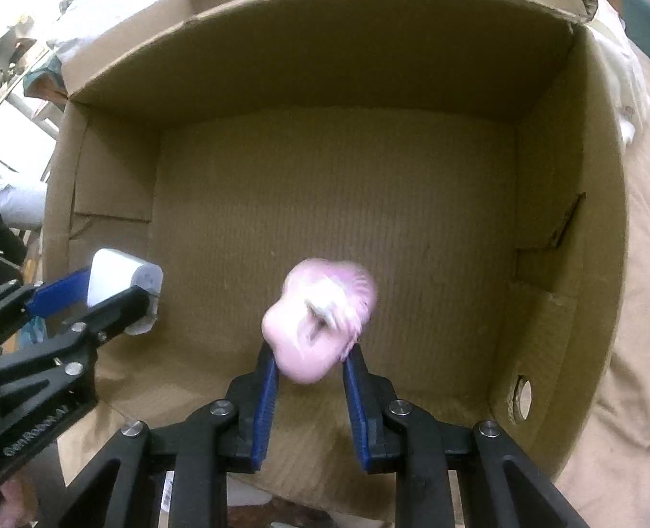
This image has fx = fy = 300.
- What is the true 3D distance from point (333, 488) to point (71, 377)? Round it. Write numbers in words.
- Eleven centimetres
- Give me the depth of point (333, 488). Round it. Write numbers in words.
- Nine centimetres
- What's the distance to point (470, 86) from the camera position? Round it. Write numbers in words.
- Eleven centimetres
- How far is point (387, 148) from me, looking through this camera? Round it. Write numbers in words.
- Sixteen centimetres
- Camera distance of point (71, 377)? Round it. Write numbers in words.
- Seven centimetres
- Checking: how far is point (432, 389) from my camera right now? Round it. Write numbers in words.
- Sixteen centimetres
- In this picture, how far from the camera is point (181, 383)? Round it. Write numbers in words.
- Fifteen centimetres
